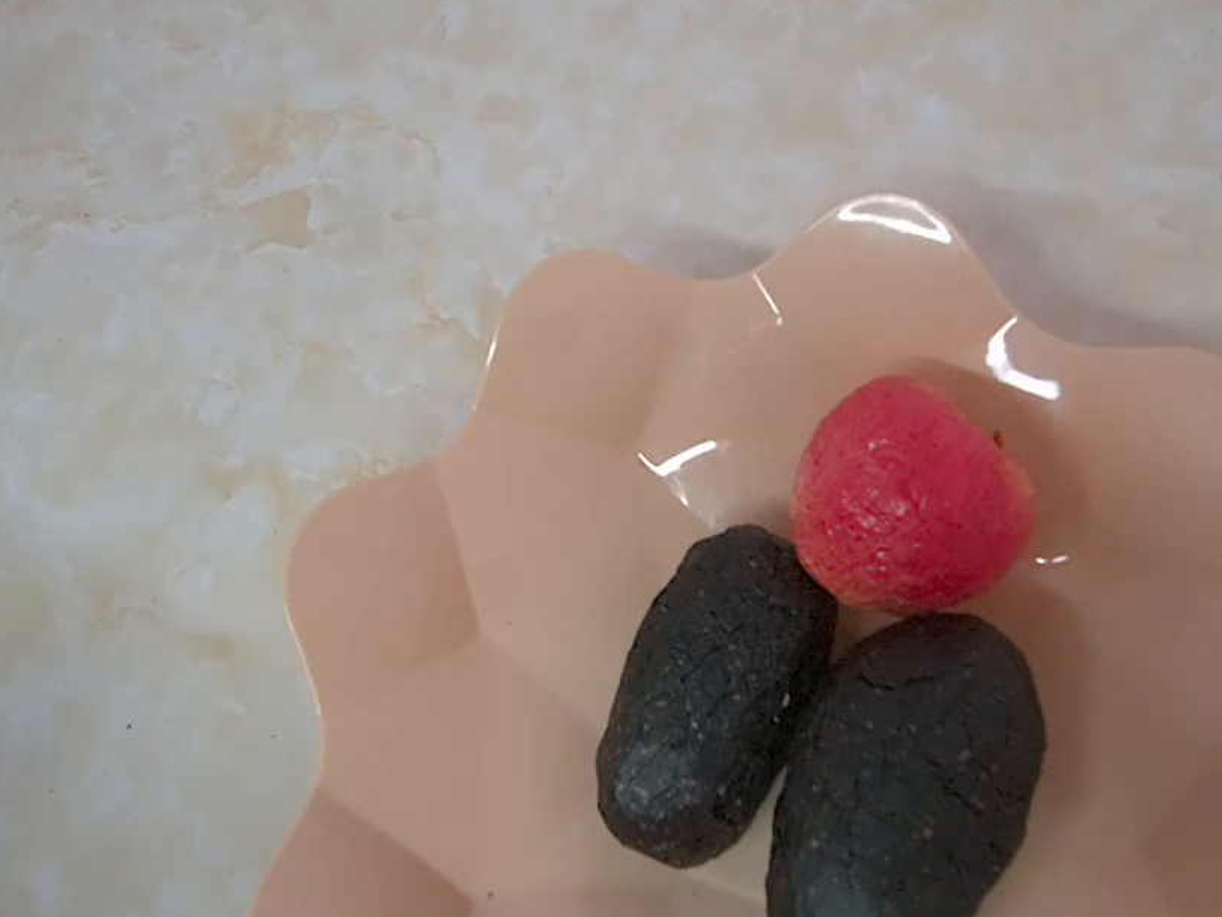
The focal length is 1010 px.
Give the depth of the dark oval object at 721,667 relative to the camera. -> 24.3 cm
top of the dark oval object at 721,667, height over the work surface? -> 5.4 cm
